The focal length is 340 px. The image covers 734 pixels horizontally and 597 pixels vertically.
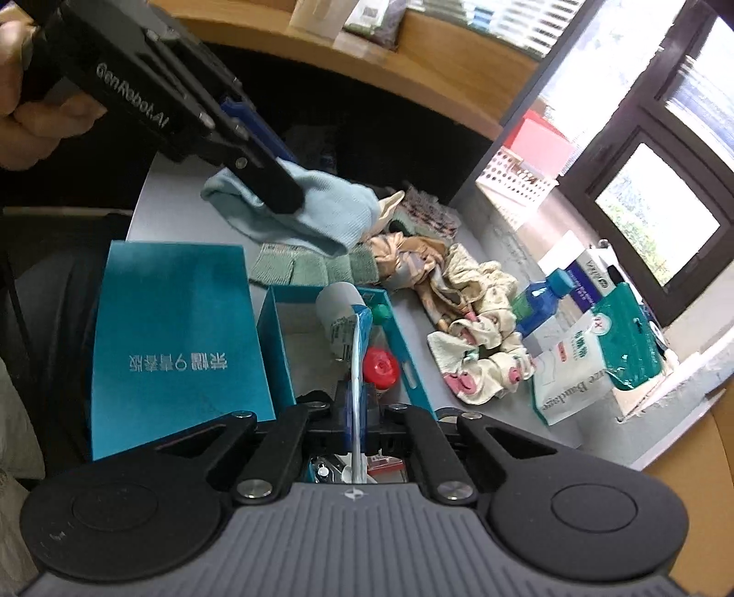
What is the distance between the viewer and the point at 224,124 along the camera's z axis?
107 millimetres

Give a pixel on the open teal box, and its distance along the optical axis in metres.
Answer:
(275, 349), 0.181 metres

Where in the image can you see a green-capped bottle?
[380,312]

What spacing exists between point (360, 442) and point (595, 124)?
166.7cm

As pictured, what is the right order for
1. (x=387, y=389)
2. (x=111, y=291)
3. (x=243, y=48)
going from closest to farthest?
(x=111, y=291) < (x=387, y=389) < (x=243, y=48)

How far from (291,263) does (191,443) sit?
21.6 cm

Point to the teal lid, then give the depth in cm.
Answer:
(175, 340), 14.8 cm

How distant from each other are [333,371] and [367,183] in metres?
0.313

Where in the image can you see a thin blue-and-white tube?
[356, 368]

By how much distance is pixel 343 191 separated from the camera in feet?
0.503

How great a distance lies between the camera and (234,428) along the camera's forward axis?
0.079 meters

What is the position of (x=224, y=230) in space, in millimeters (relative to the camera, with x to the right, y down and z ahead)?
(-119, -70, 288)

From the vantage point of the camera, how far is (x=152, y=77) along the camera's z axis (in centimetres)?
7.5

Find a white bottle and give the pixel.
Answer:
(337,299)

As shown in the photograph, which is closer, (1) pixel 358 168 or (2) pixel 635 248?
(1) pixel 358 168

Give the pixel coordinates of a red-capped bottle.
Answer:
[381,368]

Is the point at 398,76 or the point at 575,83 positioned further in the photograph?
the point at 575,83

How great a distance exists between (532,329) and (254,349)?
0.302 metres

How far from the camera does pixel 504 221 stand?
18.89 inches

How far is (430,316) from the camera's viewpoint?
0.319 metres

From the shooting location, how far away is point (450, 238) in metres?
0.425

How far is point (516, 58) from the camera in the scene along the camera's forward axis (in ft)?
1.220

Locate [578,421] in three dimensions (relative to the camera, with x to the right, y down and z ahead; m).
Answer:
(0.270, 0.138, 0.331)
